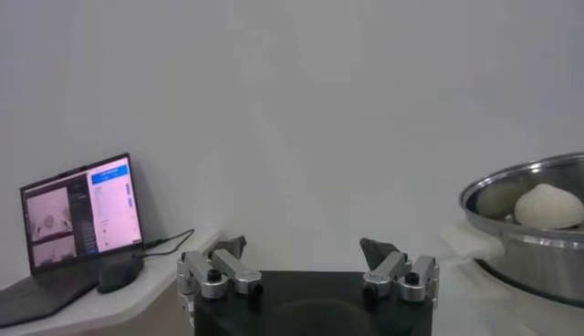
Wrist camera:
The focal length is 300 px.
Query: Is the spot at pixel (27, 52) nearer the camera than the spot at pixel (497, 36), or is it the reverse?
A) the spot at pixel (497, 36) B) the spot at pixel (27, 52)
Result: A
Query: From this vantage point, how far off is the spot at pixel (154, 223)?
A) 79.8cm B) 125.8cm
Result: A
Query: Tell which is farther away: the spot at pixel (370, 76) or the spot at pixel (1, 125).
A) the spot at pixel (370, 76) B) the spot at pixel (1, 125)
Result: B
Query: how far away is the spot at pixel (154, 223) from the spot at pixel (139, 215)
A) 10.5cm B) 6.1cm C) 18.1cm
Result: B
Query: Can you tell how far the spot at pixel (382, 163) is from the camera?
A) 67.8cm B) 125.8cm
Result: A
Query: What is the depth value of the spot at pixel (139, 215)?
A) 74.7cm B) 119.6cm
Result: A
